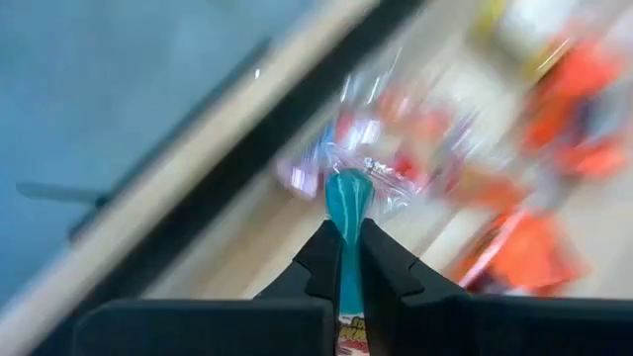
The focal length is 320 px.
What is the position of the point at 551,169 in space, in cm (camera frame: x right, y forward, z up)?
(14.3, 19.5, 0.7)

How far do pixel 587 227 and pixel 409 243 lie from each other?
0.370 feet

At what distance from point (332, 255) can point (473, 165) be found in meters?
0.151

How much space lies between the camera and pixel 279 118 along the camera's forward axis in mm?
177

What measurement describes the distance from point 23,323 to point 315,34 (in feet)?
0.713

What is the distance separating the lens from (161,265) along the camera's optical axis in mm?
169

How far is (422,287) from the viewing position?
2.45 inches

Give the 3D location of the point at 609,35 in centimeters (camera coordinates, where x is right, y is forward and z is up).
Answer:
(19.6, 21.4, 9.8)

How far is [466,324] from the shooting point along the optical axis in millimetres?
36

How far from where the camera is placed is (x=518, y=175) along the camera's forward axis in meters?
0.195

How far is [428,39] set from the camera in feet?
0.668

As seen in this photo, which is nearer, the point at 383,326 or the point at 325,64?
the point at 383,326

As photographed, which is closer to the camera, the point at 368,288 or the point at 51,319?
the point at 368,288

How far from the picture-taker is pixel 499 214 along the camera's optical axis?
18.9 centimetres

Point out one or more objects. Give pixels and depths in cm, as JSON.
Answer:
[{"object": "teal-wrapped candy", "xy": [347, 198], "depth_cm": 10.8}]

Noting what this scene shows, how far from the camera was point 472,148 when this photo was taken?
19.6 centimetres
